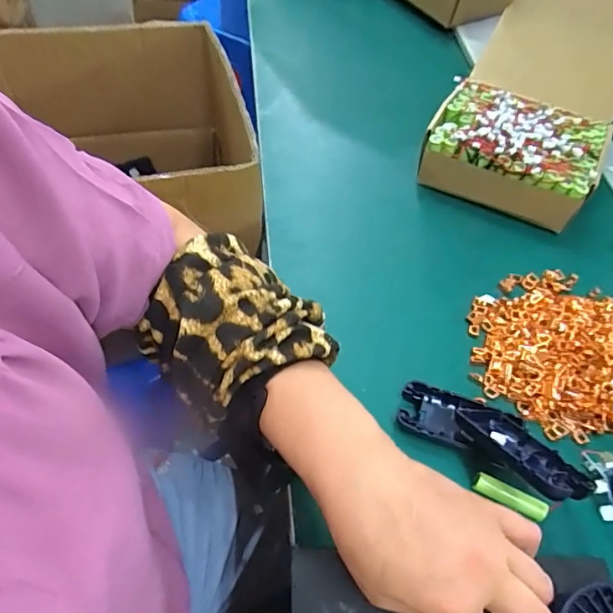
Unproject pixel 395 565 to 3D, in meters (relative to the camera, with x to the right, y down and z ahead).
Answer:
(0.043, 0.126, 0.220)

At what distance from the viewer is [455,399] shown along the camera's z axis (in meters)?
0.39

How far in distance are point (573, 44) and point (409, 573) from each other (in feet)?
2.08

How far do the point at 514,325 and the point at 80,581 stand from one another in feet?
1.27

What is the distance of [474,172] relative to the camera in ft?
1.73

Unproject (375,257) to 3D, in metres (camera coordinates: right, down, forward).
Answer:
(0.067, -0.043, 0.491)

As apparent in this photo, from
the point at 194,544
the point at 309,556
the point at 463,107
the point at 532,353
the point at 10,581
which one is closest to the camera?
the point at 10,581

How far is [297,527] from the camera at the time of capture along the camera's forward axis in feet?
1.03

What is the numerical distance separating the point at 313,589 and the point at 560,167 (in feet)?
1.49

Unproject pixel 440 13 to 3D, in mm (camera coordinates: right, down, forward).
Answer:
(200, -431, 819)

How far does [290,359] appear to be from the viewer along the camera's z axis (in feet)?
0.89

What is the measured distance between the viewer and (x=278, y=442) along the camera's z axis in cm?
26.2

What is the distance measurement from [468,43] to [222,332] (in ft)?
2.25

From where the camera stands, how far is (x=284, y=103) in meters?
0.65

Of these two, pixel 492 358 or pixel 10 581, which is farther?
pixel 492 358

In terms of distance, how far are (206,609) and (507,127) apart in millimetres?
578

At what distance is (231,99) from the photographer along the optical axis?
0.53 metres

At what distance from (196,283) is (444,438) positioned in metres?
0.21

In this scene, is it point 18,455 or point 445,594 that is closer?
point 18,455

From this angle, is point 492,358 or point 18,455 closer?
point 18,455

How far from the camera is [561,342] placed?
416 millimetres

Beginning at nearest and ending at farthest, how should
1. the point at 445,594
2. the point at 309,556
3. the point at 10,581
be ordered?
the point at 10,581, the point at 445,594, the point at 309,556

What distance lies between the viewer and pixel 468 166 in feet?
1.73
